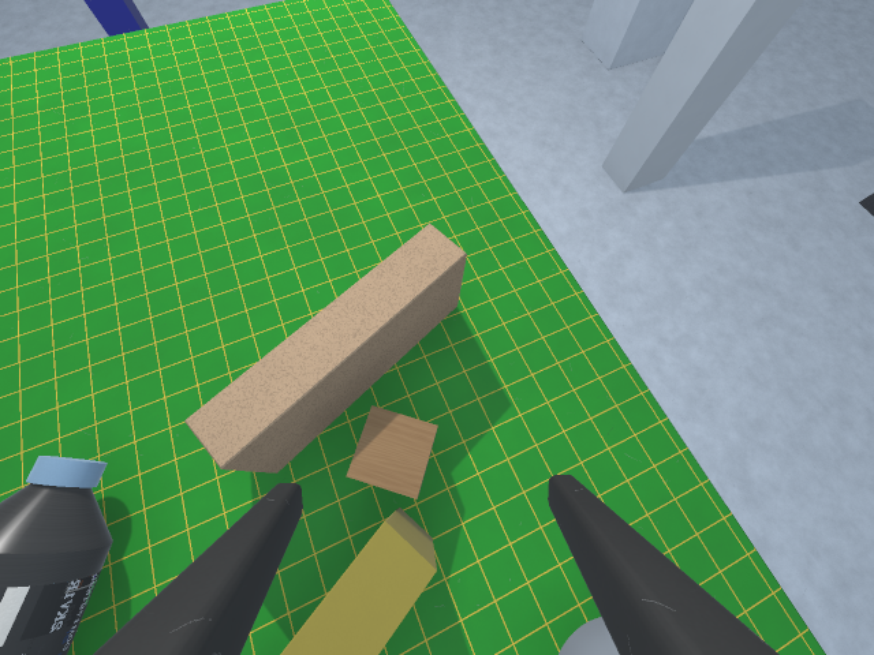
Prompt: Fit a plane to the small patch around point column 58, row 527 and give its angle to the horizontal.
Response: approximately 62°

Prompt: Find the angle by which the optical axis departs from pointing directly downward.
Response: approximately 23°

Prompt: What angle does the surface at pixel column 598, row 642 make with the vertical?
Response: approximately 2°

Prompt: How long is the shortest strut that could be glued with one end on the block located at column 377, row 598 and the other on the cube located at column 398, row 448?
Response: approximately 1 centimeter

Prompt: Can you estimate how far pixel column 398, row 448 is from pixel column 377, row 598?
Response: approximately 8 centimeters

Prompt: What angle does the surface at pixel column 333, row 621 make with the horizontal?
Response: approximately 0°

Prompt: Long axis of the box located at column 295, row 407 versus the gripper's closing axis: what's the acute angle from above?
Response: approximately 44°

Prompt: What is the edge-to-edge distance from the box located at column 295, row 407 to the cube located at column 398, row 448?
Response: approximately 2 centimeters

